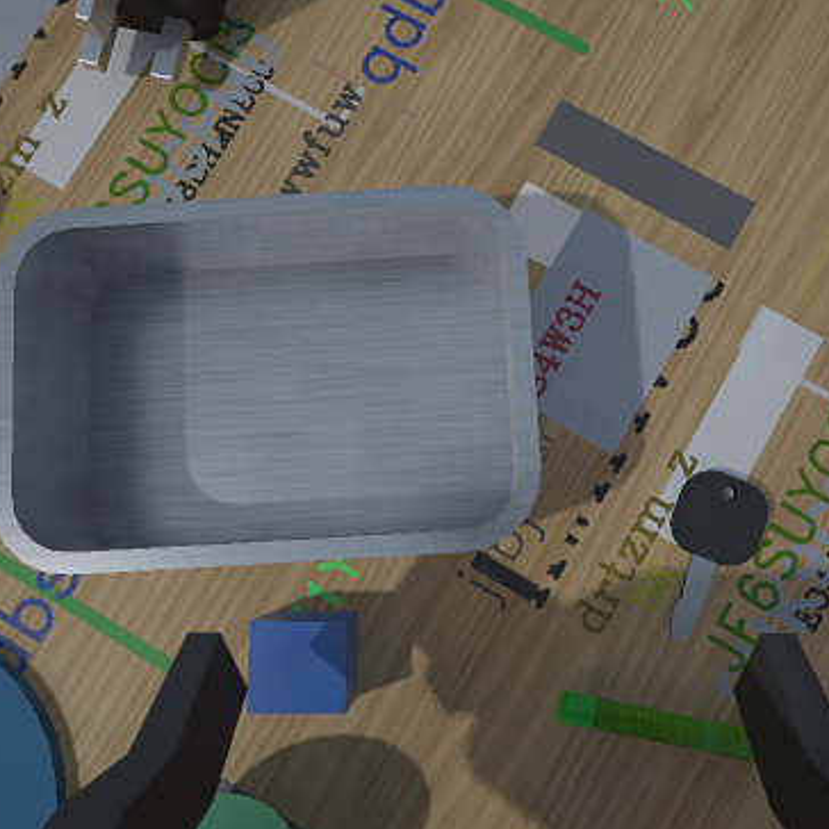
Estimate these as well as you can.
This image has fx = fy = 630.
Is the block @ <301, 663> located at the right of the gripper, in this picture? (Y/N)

N

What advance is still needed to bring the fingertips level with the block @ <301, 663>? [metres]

0.013 metres

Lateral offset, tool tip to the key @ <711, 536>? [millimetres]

right by 62 millimetres

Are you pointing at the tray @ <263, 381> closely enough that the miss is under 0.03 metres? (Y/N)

N

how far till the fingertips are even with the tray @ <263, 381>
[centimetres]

7.6 centimetres

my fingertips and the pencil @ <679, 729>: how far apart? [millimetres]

64 millimetres

